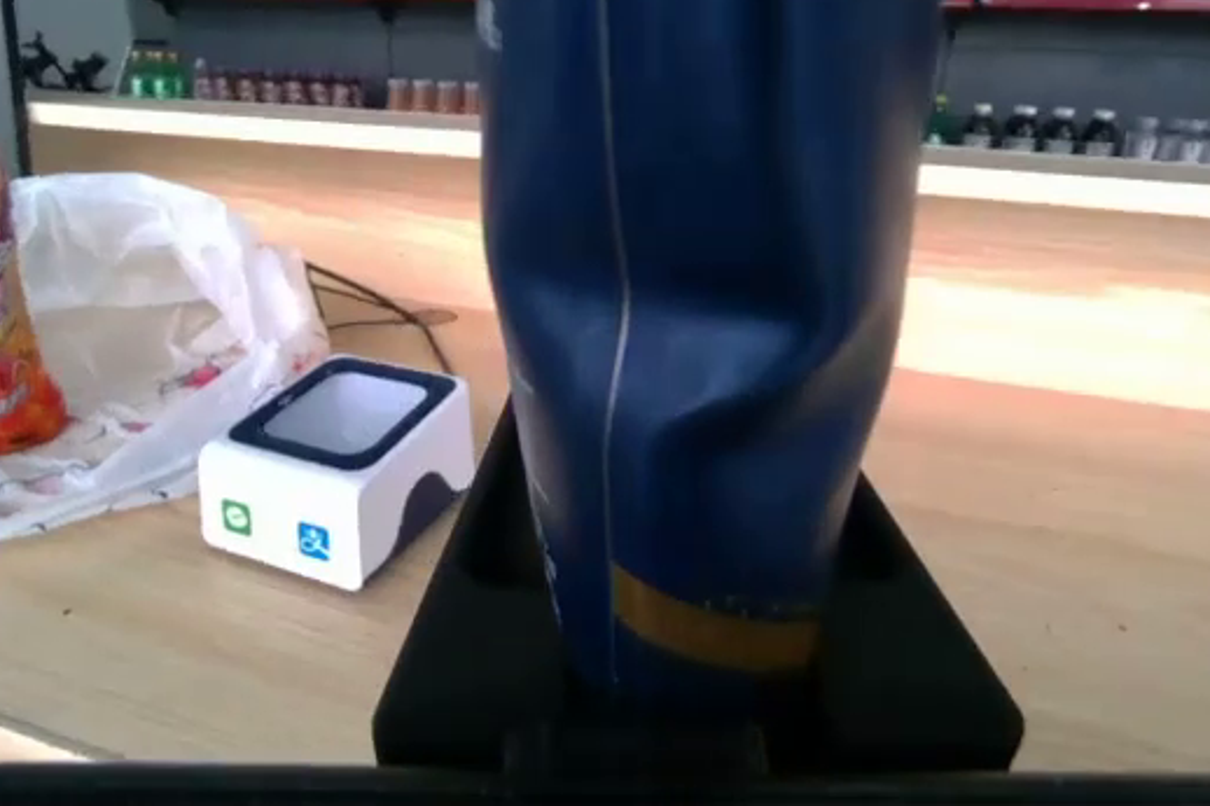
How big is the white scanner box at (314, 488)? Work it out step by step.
Actual size ≈ 13.4 cm
Edges: (241, 555), (440, 374)
Size in the image = √((440 − 241)² + (555 − 374)²) = 269 px
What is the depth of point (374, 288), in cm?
75.4
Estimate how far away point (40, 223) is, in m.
0.55
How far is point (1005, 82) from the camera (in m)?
1.67
